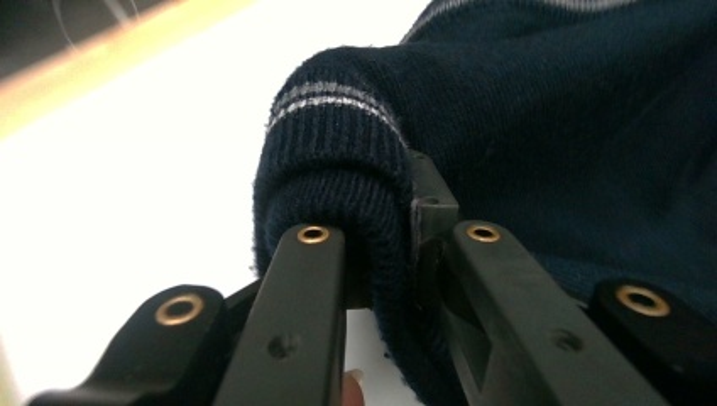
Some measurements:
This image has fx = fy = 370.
Query: Tell me the distance between the camera and the surface at 354,369.
[A] 9.4 cm [B] 17.5 cm
Result: B
Query: Give the depth of the surface at 29,154 relative to the camera.
[A] 25.6 cm [B] 17.6 cm
Result: A
Query: For the surface at 68,190 and the surface at 347,32, whose distance to the camera is larger?
[A] the surface at 347,32 [B] the surface at 68,190
Result: A
Query: What's the camera's distance to the surface at 46,315?
[A] 36.0 cm [B] 19.8 cm
Result: B
Query: depth from camera for the surface at 82,337
[A] 19.1 cm [B] 10.4 cm
Result: A
Query: From where this photo was taken, how far away is the surface at 41,261?
[A] 13.0 cm [B] 21.4 cm [C] 7.9 cm [D] 4.8 cm
Result: B
Query: What is the direct line distance between the surface at 46,315 and the surface at 29,154?
[A] 9.0 cm [B] 17.9 cm [C] 12.7 cm [D] 25.3 cm
Result: C
Query: Kindly provide the distance between the surface at 347,32 and the surface at 82,337.
[A] 26.9 cm [B] 13.5 cm
Result: A
